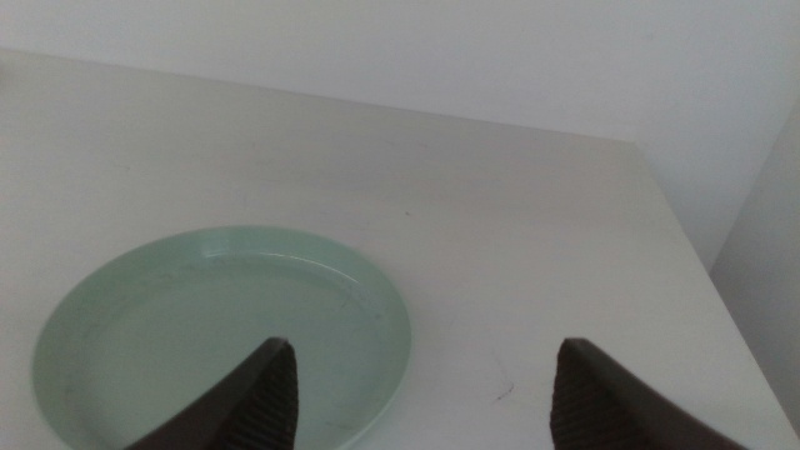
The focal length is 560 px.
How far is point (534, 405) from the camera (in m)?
0.305
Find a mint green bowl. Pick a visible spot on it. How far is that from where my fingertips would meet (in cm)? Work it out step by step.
Where the fingertips would meet: pixel (431, 374), depth ≈ 11.9 cm
Mint green bowl: pixel (163, 320), depth ≈ 32.2 cm
Forward = object depth − fingertip depth = 32.2 − 11.9 = 20.3 cm
Right of the fingertips ≈ -14.1 cm
Down from the fingertips ≈ 2.3 cm
Total distance = √(forward² + right² + down²) = √(20.3² + (-14.1)² + 2.3²) = 24.8 cm
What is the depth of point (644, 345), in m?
0.355
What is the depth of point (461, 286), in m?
0.383
